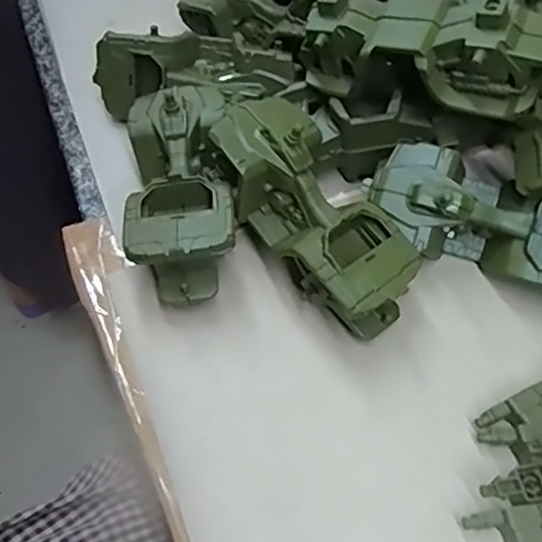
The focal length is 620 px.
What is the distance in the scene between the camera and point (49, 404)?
1173mm

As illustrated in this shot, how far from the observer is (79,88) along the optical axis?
2.001 ft

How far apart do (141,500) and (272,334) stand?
0.208 m

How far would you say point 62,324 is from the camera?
1265mm

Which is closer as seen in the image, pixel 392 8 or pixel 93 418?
pixel 392 8

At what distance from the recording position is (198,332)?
458 millimetres

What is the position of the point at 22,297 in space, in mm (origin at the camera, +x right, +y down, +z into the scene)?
(-513, 55, 1263)

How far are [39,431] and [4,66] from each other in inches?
26.43

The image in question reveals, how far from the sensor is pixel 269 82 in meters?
0.517

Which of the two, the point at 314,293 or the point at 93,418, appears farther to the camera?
the point at 93,418

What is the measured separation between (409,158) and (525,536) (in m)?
0.257

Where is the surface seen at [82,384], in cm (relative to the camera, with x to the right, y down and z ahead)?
(-36.3, 21.7, 118.8)

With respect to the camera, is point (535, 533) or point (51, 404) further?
point (51, 404)

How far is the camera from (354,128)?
1.590 feet

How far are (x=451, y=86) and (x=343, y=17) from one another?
9.4 centimetres

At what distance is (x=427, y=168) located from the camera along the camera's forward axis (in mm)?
456

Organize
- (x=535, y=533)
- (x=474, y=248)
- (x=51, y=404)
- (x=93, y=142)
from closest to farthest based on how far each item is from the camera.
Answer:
(x=535, y=533) → (x=474, y=248) → (x=93, y=142) → (x=51, y=404)

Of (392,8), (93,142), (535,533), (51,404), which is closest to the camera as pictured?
(535,533)

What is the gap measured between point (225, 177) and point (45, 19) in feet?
1.180

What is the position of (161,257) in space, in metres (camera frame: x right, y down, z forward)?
(-0.074, -0.009, 0.417)

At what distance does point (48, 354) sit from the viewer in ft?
4.009

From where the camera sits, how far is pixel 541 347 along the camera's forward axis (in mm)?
458

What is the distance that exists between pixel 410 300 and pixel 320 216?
10.0cm
